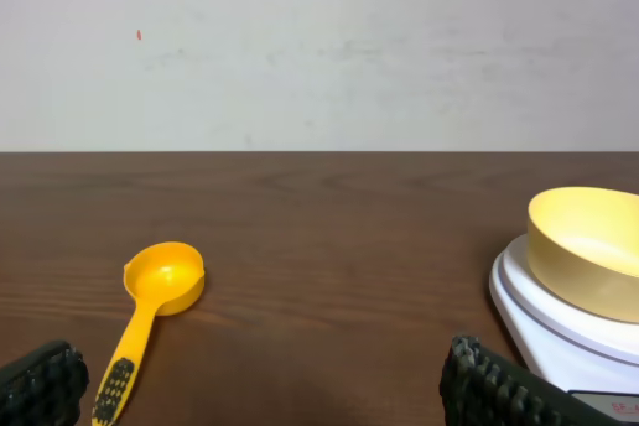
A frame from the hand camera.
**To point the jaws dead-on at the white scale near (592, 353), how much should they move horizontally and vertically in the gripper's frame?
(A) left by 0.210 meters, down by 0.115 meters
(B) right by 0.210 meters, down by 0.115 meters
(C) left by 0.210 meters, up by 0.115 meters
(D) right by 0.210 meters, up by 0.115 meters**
(B) right by 0.210 meters, down by 0.115 meters

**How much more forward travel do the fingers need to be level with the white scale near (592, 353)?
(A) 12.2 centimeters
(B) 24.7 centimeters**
(A) 12.2 centimeters

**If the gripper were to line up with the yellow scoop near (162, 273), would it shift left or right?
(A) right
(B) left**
(B) left

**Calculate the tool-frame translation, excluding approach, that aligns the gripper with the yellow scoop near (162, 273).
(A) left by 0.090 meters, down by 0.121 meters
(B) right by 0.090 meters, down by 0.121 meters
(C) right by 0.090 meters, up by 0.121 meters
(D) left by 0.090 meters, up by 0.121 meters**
(A) left by 0.090 meters, down by 0.121 meters

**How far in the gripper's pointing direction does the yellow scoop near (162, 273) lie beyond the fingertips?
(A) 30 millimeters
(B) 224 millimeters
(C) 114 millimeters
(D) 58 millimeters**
(B) 224 millimeters

